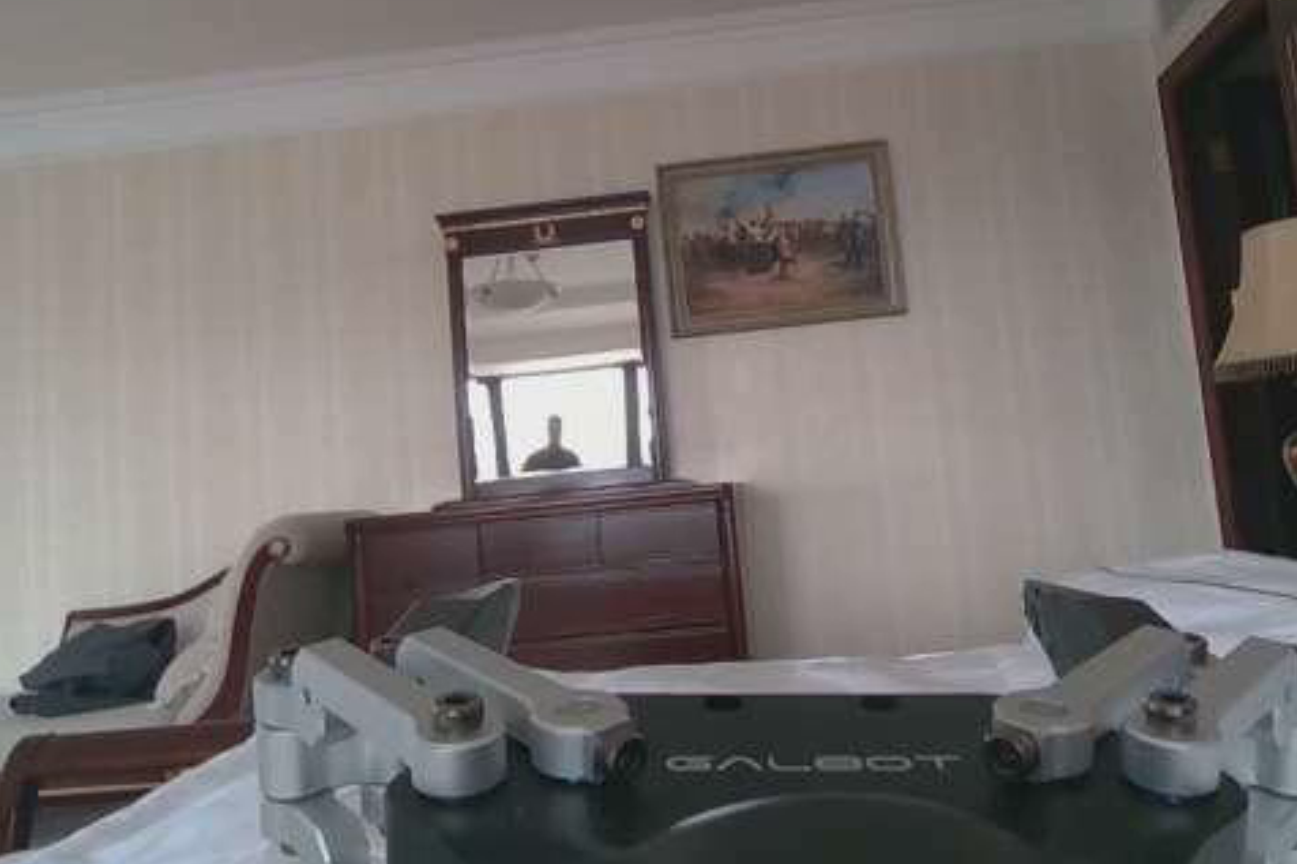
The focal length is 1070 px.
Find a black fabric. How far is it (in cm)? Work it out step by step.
Pixel: (110, 663)
Edges: (19, 678), (170, 657)
Apparent size = √((170 - 19)² + (678 - 657)²) = 152 px
True size ≈ 44.6 cm
Distance = focal length × true size / apparent size = 1070 × 44.6 / 152 = 314.0 cm
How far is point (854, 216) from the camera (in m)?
3.669
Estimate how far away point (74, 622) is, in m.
3.613
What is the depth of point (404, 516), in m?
3.168
